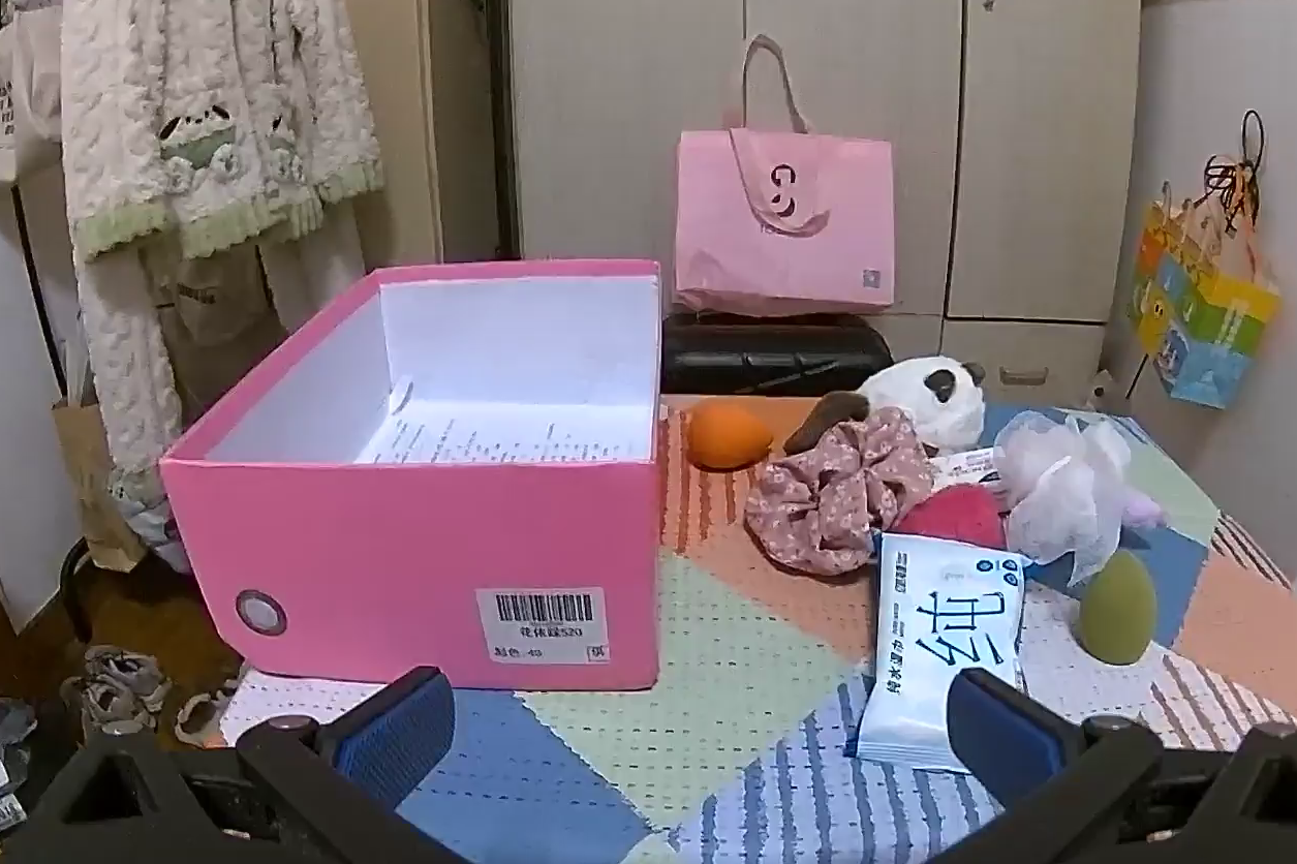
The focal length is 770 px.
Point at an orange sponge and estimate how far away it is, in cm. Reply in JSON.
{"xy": [728, 437], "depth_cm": 47.1}
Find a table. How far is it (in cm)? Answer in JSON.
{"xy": [747, 665], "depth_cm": 33.6}
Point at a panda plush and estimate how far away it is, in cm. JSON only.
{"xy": [927, 399], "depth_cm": 43.5}
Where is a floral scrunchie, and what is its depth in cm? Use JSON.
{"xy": [837, 498], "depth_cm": 38.4}
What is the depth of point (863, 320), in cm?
114.1
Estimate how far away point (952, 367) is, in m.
0.445
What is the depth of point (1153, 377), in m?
1.144
